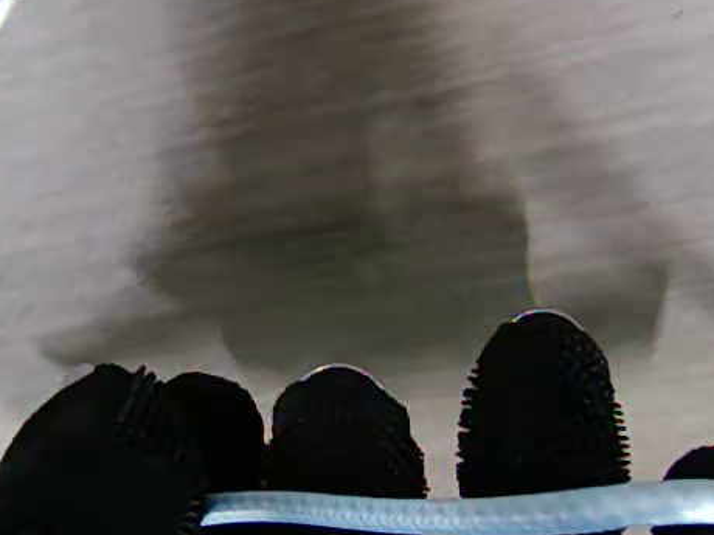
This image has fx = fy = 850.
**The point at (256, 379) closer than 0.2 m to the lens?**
Yes

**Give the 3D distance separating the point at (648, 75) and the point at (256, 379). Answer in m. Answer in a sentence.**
It's about 0.075 m.

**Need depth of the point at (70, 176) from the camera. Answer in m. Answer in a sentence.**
It's 0.104 m away.

